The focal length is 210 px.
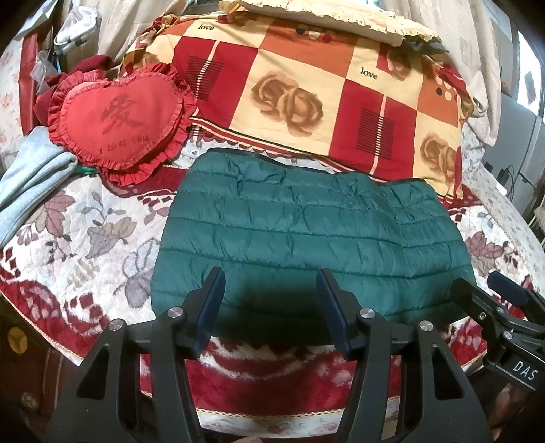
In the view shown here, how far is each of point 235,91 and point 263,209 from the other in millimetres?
434

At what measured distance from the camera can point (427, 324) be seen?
63 mm

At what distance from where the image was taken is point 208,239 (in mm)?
215

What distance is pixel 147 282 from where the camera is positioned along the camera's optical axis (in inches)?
10.07

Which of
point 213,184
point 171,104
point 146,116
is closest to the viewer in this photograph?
point 213,184

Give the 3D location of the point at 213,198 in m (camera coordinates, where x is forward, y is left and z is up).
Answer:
(0.248, 0.069, 0.030)

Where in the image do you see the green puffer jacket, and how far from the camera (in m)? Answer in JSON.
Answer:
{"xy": [307, 245], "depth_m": 0.210}

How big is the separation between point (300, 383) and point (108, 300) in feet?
0.937

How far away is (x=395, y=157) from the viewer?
20.52 inches

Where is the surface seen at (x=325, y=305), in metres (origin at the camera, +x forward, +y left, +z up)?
(0.101, -0.029, -0.043)

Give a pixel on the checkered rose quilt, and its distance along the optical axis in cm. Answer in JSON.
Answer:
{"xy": [307, 89], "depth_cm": 48.8}

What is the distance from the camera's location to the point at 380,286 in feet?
0.623

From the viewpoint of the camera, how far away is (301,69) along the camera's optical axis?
46.5 cm

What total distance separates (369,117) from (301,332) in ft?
1.920

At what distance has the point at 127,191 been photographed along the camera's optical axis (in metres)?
0.440

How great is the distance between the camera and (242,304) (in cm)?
18.7

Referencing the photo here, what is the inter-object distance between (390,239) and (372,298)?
3.15 inches

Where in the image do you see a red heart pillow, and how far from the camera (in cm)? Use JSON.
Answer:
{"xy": [116, 119], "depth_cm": 37.7}

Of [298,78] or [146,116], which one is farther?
[298,78]

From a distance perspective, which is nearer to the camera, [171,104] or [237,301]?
[237,301]
